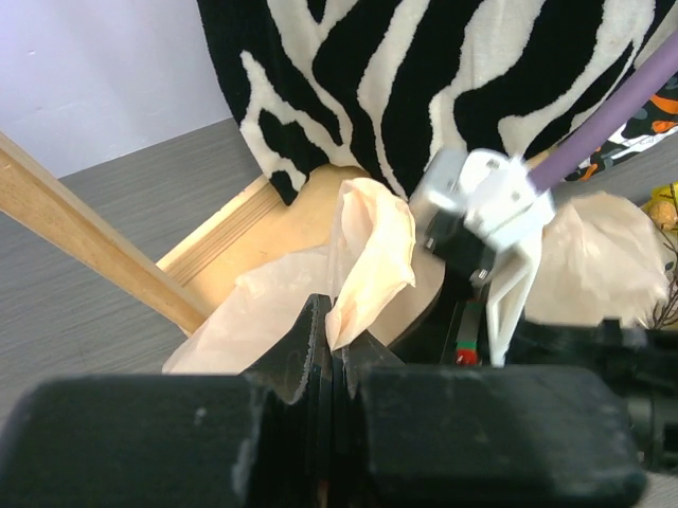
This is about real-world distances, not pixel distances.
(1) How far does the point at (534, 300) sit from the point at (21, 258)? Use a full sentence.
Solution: The estimated distance from the point at (534, 300) to the point at (21, 258) is 603 millimeters.
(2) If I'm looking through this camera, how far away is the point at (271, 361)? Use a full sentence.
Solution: The point at (271, 361) has a depth from the camera of 89 millimeters.
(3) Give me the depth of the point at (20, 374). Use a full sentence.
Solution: The camera is separated from the point at (20, 374) by 464 millimeters.
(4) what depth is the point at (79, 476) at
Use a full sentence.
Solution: The distance between the camera and the point at (79, 476) comes out to 29 millimeters.
